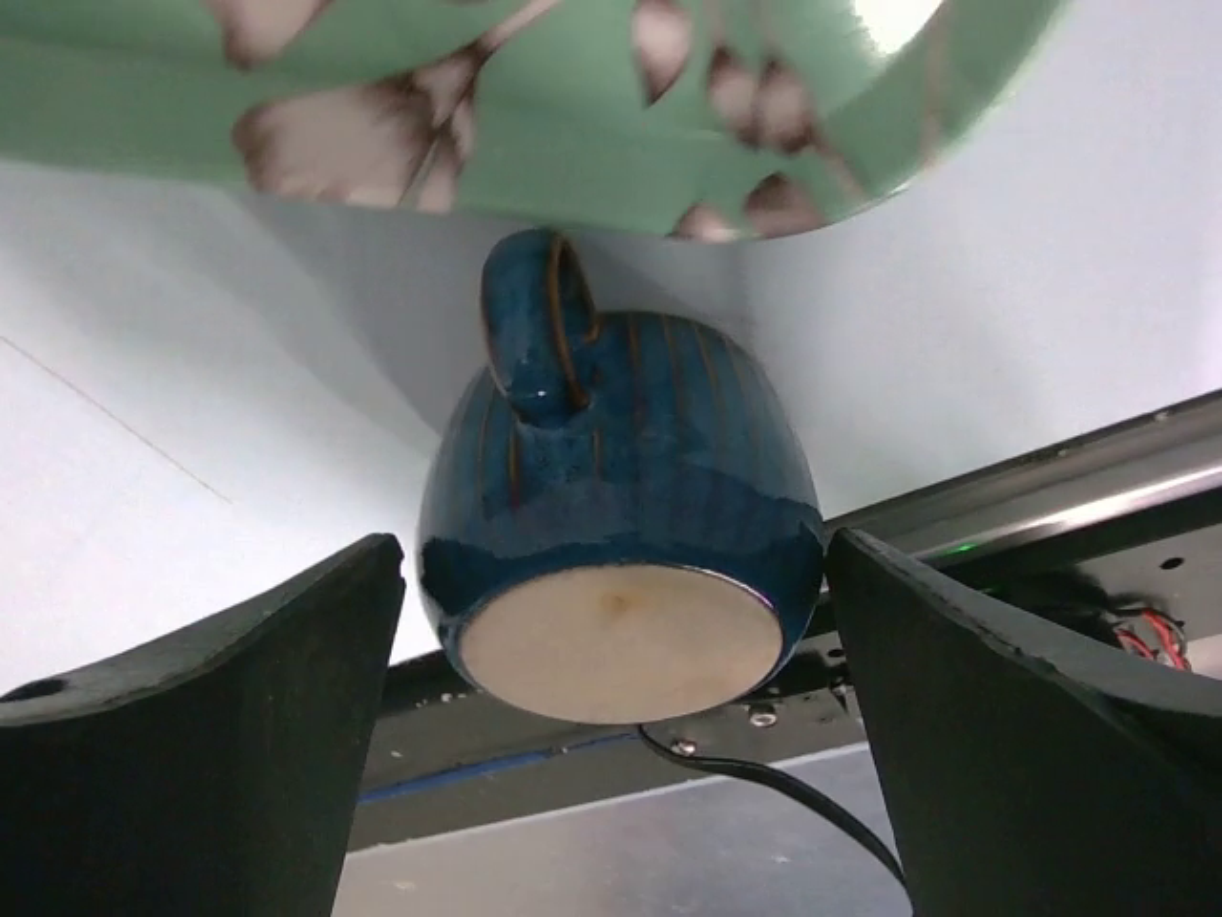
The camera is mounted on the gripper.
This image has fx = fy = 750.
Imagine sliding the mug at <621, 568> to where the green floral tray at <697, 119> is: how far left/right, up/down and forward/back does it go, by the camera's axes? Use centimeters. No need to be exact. right: 1, up: 8, forward: 1
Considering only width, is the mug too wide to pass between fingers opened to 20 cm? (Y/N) N.
